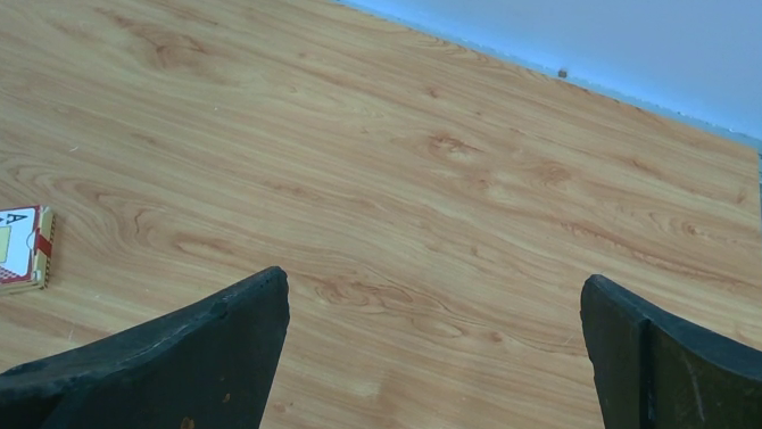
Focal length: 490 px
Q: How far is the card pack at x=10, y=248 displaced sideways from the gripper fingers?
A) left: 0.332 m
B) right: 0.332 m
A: A
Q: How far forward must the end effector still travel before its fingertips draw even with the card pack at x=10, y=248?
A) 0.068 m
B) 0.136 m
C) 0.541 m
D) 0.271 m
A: B
